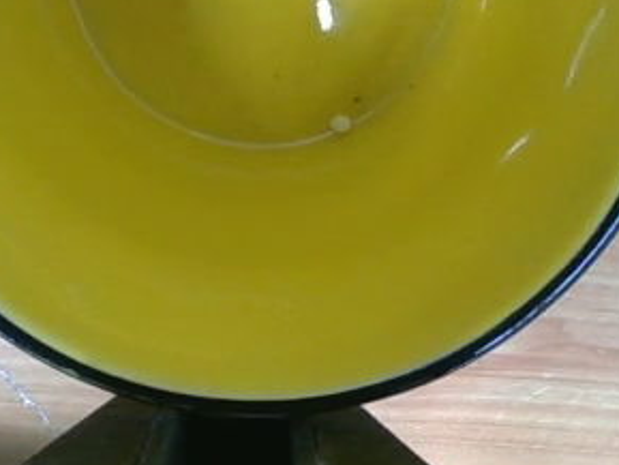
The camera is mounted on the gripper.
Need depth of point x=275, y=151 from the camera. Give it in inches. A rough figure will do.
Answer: Somewhere near 6 in.
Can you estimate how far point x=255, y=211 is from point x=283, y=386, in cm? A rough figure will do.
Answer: About 4 cm, straight-line.
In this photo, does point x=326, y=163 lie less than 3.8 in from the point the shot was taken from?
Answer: No.
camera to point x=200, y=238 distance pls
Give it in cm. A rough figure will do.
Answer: Depth: 12 cm.
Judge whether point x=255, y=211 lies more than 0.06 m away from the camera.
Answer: Yes.
